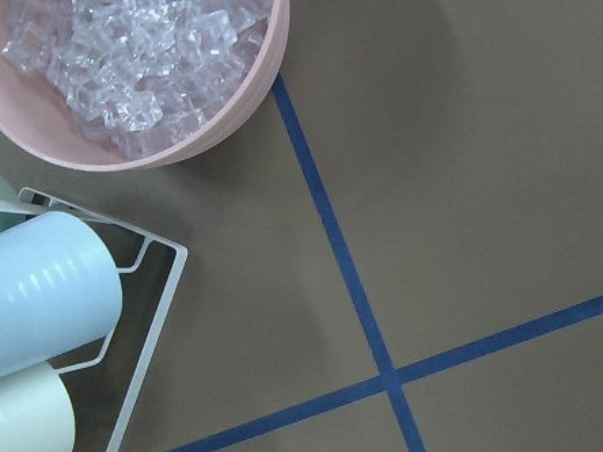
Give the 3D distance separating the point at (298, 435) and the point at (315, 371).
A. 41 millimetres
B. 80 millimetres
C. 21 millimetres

A.

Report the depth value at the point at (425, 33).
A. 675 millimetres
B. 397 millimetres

B.

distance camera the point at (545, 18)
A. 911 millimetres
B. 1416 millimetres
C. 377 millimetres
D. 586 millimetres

C.

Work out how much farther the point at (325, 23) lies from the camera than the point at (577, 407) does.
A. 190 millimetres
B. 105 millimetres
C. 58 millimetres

C.

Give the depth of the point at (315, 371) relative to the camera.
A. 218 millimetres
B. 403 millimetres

B.

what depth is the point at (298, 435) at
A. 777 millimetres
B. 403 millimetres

B.

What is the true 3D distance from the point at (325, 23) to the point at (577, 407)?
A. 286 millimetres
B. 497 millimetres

A.

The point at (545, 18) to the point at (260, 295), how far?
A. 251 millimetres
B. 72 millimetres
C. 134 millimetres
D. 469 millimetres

A.

